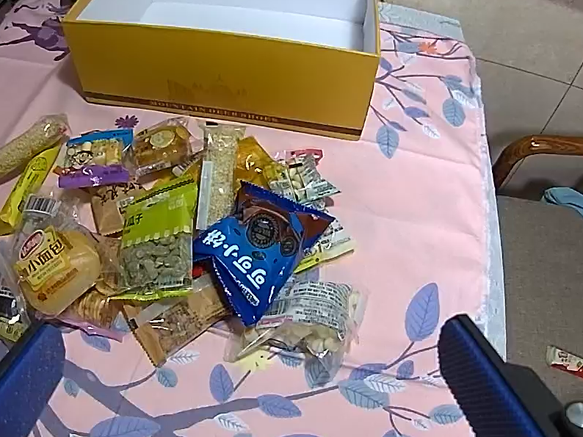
Suppose something hits the green packet at [153, 266] on the side next to the blue packet at [255, 246]. Does the green packet at [153, 266] move right or left in the image? left
Suppose the green packet at [153, 266] is moved to where the blue packet at [255, 246] now sits. Which way does it go in the image, left or right? right
To fix the centring error on the yellow-rimmed box at [198, 31], should the camera be rotated right or left? left
